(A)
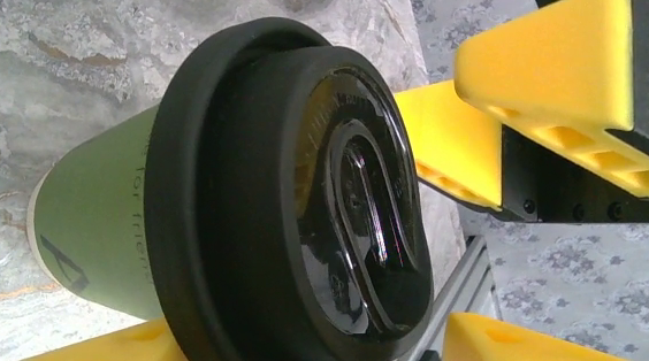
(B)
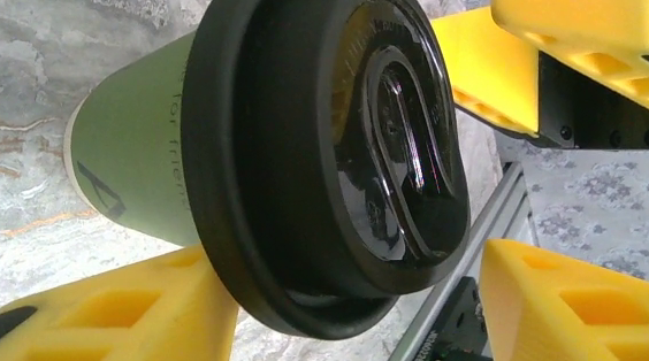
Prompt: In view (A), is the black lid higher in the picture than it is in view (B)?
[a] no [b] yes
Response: a

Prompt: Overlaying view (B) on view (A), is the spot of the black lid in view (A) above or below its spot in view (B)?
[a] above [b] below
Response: b

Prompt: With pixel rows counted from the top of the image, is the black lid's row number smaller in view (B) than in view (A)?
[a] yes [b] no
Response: a

